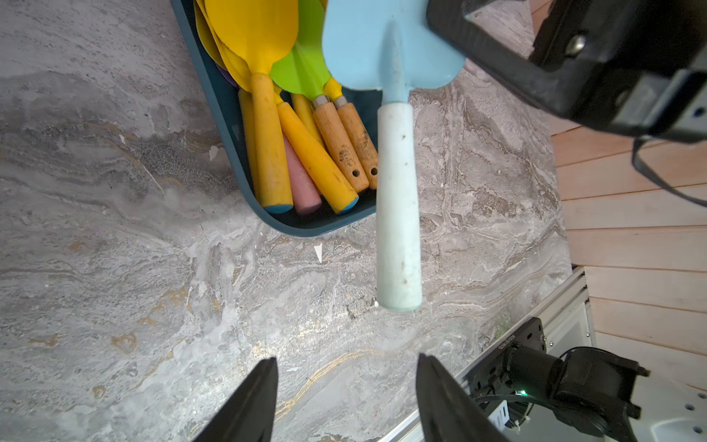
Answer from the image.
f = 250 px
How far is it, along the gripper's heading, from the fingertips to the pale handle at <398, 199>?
50 millimetres

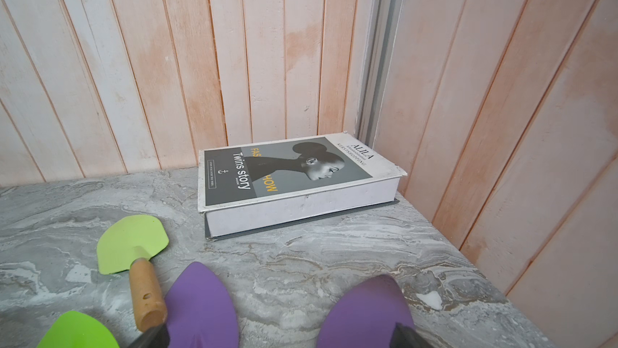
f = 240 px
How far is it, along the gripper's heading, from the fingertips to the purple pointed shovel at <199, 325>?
80 millimetres

